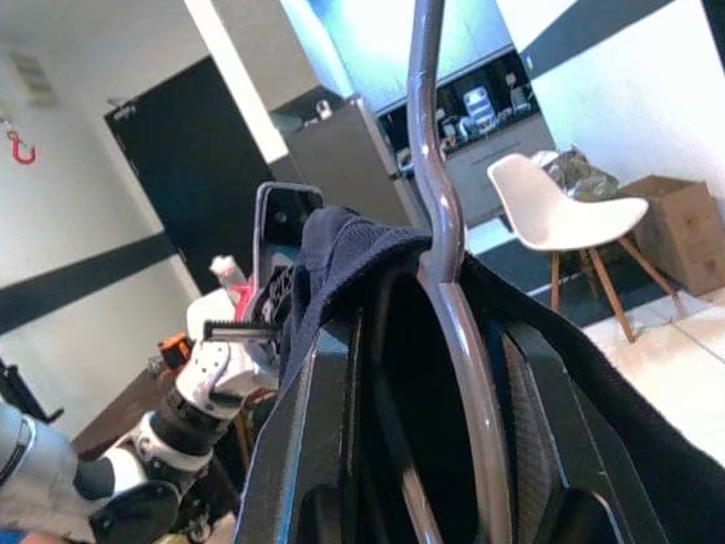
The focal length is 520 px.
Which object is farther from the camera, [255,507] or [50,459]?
[50,459]

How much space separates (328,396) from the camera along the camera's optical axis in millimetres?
75

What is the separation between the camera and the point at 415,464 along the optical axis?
101 mm

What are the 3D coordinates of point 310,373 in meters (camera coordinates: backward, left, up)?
(-0.079, 0.008, -0.015)

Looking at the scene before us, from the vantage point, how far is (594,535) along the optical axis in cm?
6.5

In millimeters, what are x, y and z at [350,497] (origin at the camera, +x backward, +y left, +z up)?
(-65, 1, -28)

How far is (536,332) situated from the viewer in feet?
0.278

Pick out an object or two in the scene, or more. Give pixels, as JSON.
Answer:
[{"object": "hanger", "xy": [456, 291]}]

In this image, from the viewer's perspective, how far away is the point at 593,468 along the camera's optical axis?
6.7 cm

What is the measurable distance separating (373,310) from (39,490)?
0.365 metres

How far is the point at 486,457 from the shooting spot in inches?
3.04

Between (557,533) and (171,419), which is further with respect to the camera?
(171,419)

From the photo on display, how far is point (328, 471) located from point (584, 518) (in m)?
0.033

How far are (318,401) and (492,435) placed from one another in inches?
1.05

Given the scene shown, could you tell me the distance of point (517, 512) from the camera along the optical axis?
7.5 cm

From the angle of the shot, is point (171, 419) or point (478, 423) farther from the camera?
point (171, 419)

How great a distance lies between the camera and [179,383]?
388mm

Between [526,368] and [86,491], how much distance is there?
39.7 cm
